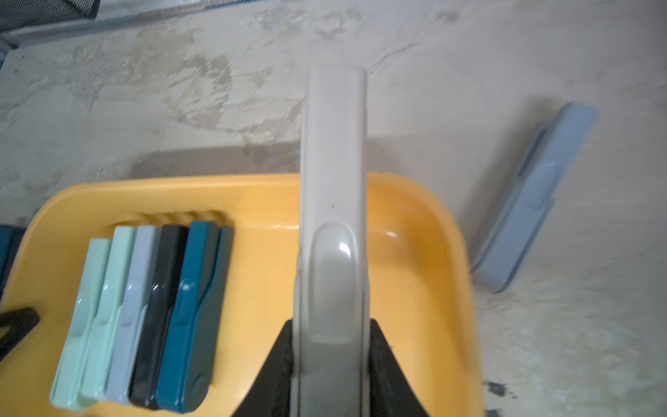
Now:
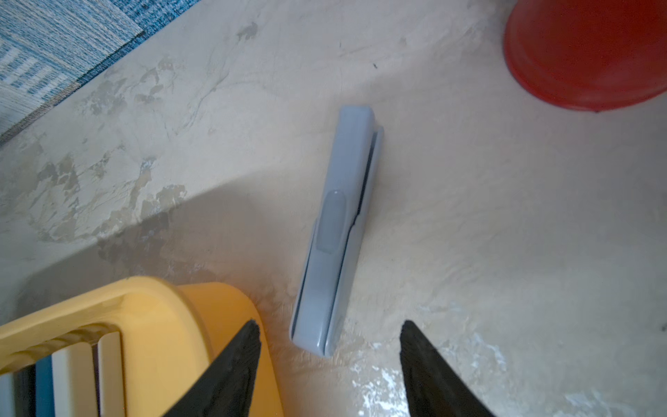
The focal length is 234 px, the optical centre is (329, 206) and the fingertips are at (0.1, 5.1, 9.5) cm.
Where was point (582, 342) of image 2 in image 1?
out of view
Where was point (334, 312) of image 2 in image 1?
[523, 260]
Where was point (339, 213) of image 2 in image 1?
[550, 182]
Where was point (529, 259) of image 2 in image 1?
out of view
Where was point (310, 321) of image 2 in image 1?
[500, 260]
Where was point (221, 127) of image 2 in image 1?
[403, 83]
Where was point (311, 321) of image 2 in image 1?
[501, 259]
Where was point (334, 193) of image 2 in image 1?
[549, 166]
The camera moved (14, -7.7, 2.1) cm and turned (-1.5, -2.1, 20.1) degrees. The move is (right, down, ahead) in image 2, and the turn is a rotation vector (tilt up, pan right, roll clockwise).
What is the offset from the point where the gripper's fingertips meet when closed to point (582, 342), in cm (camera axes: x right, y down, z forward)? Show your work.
Same point in image 1: out of view, so can't triangulate
Estimated depth ≈ 12.2 cm
Right of the camera ≈ 13.2 cm
Down from the camera ≈ 6.6 cm
From the fingertips = (right, down, depth) - fingertips = (13.2, 6.6, 12.2) - (0.1, 5.1, 9.5) = (13.1, 1.5, 2.7) cm
If I closed now, would that point be between the fingertips? no
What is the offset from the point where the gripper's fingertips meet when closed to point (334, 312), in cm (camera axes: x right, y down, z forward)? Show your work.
Same point in image 1: (523, 260)
Lens distortion: small
Without the rotation = (523, 260) rotated by (1.5, 2.1, -20.1) degrees = (543, 182)
Parallax in x = 543 - 334 = 209 px
Pixels from centre = 543 - 329 = 214 px
Depth = (focal length × move right - pixels from centre × move ahead) / parallax = (234 × 14 - 214 × 2.1) / 209 = (3276 - 449.4) / 209 = 2826.6 / 209 = 13.5 cm
Right of the camera ≈ 0.2 cm
Down from the camera ≈ 5.7 cm
From the fingertips = (right, down, depth) - fingertips = (0.2, 5.7, 13.5) - (0.1, 5.1, 9.5) = (0.1, 0.6, 4.0) cm
If I closed now, would that point be between the fingertips? no
